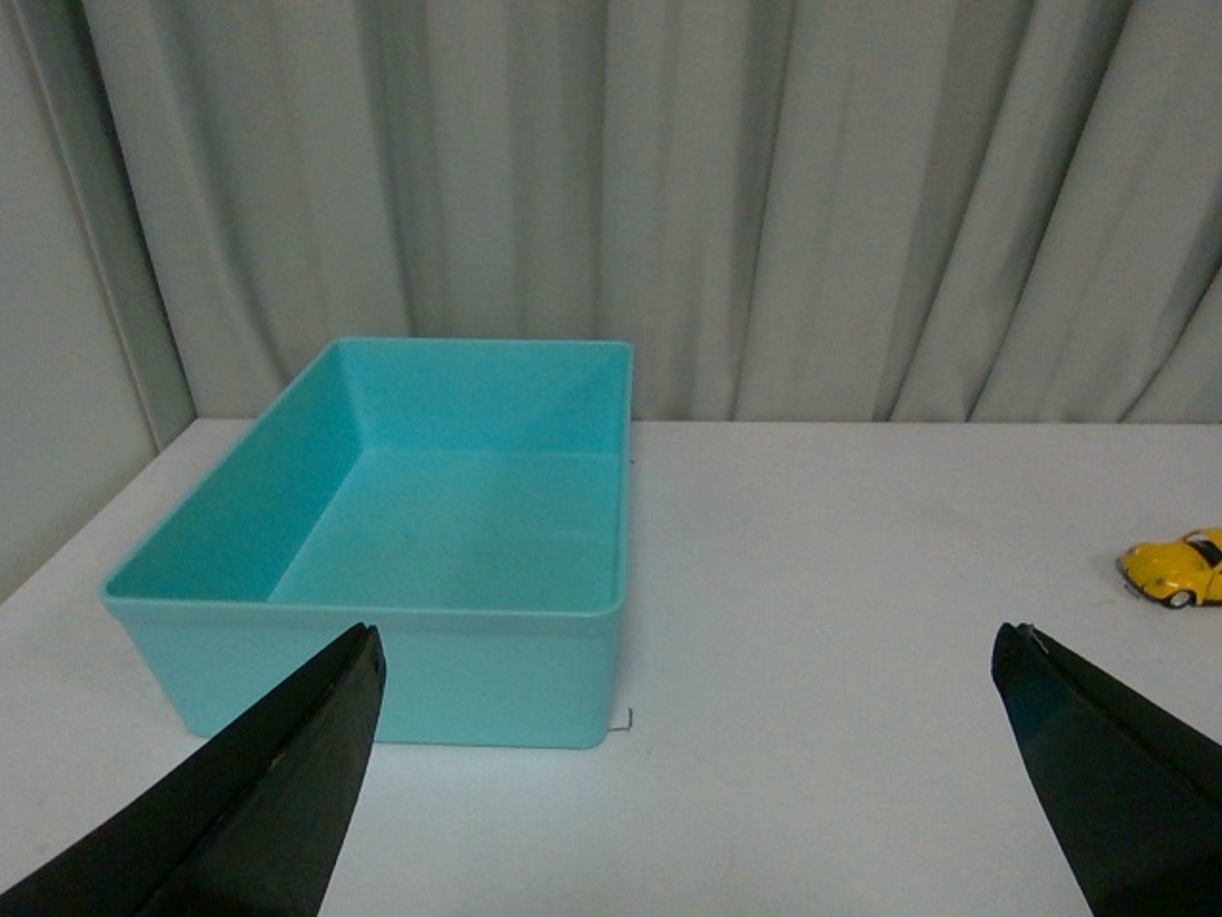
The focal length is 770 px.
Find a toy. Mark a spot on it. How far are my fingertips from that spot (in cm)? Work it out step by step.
Where the fingertips would meet: at (677, 630), depth ≈ 10.2 cm
Toy: at (1177, 568), depth ≈ 47.4 cm
Ahead = object depth − fingertip depth = 47.4 − 10.2 = 37.2 cm
Right of the fingertips ≈ 34.7 cm
Down from the fingertips ≈ 4.1 cm
Distance = √(ahead² + right² + down²) = √(37.2² + 34.7² + 4.1²) = 51.0 cm
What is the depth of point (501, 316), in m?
0.590
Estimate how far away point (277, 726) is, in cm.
7.8
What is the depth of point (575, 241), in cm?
57.3
